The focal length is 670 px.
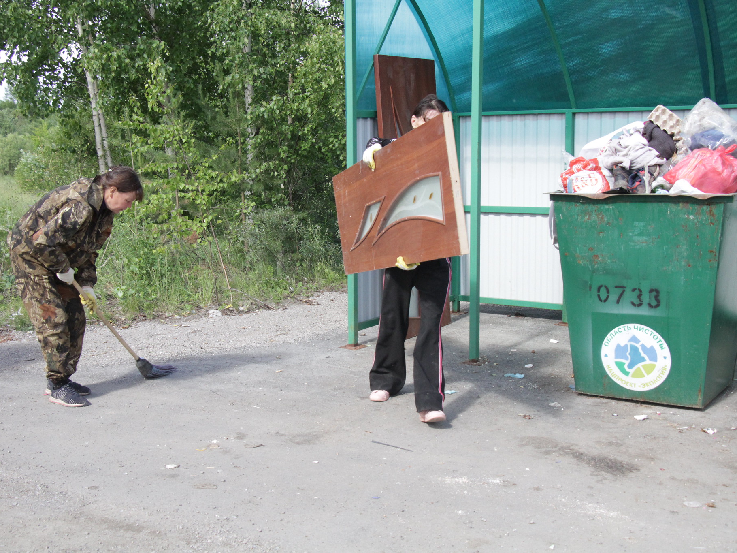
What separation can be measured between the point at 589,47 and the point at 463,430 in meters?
3.92

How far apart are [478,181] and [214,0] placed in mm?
8846

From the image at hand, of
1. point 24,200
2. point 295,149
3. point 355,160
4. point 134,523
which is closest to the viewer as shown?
point 134,523

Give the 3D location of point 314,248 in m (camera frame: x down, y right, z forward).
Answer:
(-0.39, -0.76, 9.28)

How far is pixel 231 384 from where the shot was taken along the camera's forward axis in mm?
4661

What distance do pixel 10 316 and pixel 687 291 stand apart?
20.2 ft

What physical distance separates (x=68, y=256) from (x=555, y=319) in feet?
15.2

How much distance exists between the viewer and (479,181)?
4850 mm

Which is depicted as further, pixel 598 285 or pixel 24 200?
pixel 24 200

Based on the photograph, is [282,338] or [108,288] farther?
[108,288]

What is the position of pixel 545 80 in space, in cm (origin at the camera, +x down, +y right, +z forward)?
(-187, 168, 636)

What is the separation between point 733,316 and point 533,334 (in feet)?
6.72

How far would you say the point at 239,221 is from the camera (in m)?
9.46

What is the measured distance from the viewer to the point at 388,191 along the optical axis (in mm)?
3934

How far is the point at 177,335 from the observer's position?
6105 mm

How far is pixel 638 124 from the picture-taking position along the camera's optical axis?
433cm

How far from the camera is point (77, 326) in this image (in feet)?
14.0

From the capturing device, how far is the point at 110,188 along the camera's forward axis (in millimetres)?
4022

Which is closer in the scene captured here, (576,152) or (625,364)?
(625,364)

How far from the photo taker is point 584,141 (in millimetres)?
6296

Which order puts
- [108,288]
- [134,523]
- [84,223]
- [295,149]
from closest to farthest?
1. [134,523]
2. [84,223]
3. [108,288]
4. [295,149]

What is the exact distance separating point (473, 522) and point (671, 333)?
1882 mm

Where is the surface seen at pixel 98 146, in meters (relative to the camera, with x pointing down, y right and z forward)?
(-2.55, -5.30, 12.98)
